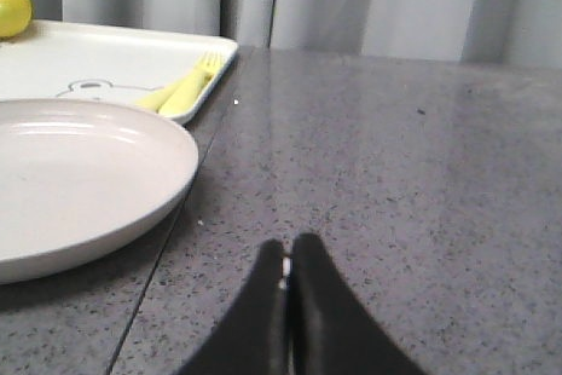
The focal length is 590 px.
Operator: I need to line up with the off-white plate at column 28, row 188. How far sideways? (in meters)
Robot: It comes to 0.155 m left.
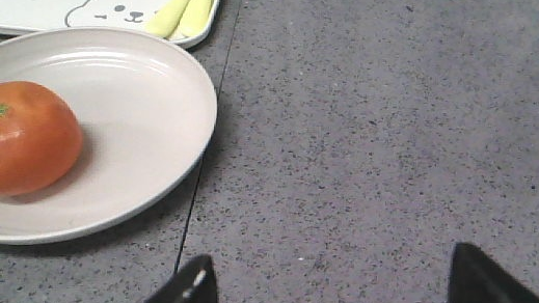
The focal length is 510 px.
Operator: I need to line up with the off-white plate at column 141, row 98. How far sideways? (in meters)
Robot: It comes to 0.149 m left.
